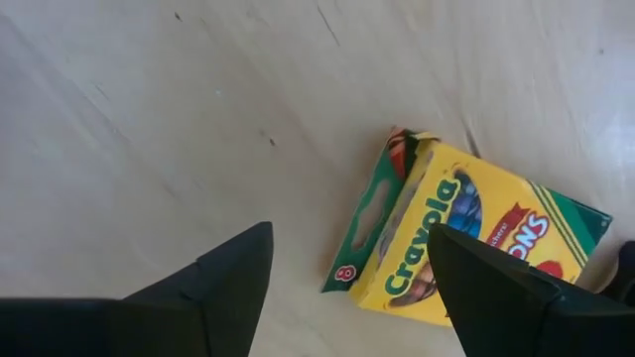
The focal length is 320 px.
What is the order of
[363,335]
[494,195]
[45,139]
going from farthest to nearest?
[363,335]
[494,195]
[45,139]

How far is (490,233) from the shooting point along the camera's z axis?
12.2 cm

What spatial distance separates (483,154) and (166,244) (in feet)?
0.42

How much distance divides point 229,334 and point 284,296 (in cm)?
6.1

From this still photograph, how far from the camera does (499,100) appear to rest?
4.89 inches

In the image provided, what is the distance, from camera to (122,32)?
94mm

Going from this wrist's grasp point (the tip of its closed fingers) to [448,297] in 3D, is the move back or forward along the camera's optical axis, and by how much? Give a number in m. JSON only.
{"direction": "back", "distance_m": 0.018}

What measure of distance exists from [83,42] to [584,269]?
0.752ft

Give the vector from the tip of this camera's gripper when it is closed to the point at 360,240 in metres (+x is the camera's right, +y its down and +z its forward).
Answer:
(0.005, 0.004, 0.015)

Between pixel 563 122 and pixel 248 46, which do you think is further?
pixel 563 122

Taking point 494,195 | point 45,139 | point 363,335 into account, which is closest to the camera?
point 45,139

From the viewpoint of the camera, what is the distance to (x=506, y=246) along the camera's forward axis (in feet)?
0.41

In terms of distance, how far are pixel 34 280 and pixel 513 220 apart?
174mm

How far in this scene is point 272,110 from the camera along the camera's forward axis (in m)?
0.11

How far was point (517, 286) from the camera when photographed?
65 millimetres

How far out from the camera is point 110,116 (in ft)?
0.33

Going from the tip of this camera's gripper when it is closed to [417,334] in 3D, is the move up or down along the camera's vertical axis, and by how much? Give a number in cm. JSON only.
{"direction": "down", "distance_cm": 5.3}

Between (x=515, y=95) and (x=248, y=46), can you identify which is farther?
(x=515, y=95)

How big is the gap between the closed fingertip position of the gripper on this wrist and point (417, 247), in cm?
2.7

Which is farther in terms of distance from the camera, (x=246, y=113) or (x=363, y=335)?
(x=363, y=335)

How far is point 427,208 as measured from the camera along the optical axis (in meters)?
0.12

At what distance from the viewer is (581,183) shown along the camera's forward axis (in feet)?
0.47

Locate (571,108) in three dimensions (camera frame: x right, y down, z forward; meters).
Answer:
(0.104, -0.030, 0.131)

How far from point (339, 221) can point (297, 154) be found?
0.104 feet

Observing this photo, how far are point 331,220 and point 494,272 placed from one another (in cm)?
6.3

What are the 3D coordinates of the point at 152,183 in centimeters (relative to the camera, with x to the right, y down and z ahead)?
(-5.7, 0.1, 10.8)

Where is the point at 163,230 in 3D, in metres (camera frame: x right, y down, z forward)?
(-0.055, 0.017, 0.113)
